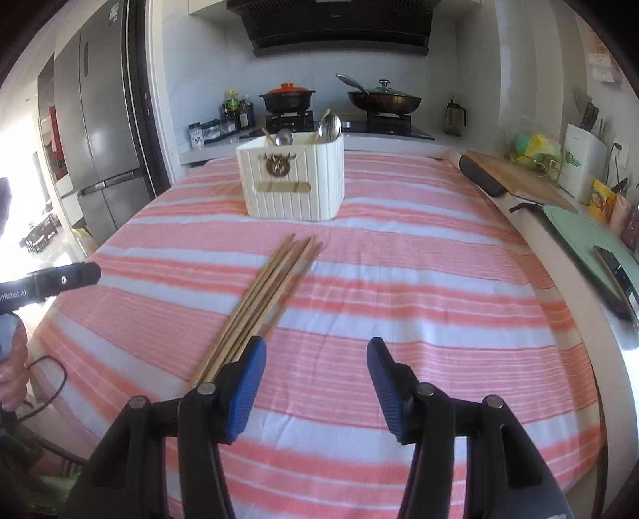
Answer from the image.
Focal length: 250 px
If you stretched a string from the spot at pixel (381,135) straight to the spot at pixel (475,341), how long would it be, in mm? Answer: 756 mm
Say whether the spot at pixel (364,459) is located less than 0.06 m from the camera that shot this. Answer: No
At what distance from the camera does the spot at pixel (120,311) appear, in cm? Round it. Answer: 25 cm
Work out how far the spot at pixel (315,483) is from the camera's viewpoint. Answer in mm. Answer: 122 mm
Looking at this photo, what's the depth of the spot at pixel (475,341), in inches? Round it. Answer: 8 in
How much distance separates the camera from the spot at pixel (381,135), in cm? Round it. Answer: 72 cm
